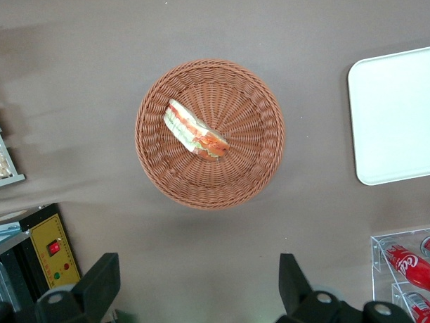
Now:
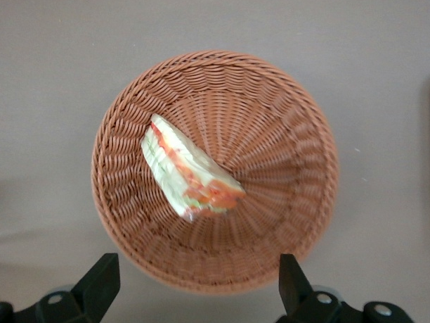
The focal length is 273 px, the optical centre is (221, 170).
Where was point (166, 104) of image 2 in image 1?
[178, 92]
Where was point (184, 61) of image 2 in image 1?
[189, 66]
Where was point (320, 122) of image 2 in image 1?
[271, 100]
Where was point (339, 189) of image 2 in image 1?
[291, 143]
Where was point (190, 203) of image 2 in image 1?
[196, 145]
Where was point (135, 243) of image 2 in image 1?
[162, 179]
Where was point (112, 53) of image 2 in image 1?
[142, 61]
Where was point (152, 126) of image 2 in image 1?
[170, 106]
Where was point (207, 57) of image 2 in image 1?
[202, 63]
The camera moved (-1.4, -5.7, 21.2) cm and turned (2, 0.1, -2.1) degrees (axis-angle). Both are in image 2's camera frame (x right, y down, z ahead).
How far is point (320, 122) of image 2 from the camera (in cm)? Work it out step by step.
In image 1: (271, 100)
Lens distortion: small
Without the rotation = (271, 100) rotated by (-2, -0.1, 2.1) degrees = (272, 112)
Shift in x = 272 - 320 = -48 px
Pixels from centre = 272 - 221 = 51 px
Depth = (focal length × move right - pixels from centre × move ahead) / shift = (273 × (-1.4) - 51 × 21.2) / (-48) = (-382.2 - 1081.2) / (-48) = -1463.4 / (-48) = 30.5 cm
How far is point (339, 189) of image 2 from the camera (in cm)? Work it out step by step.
In image 1: (291, 143)
Lens distortion: small
Without the rotation = (291, 143) rotated by (-2, -0.1, 2.1) degrees = (291, 155)
Shift in x = 291 - 339 = -48 px
Pixels from centre = 291 - 221 = 70 px
Depth = (focal length × move right - pixels from centre × move ahead) / shift = (273 × (-1.4) - 70 × 21.2) / (-48) = (-382.2 - 1484) / (-48) = -1866.2 / (-48) = 38.9 cm
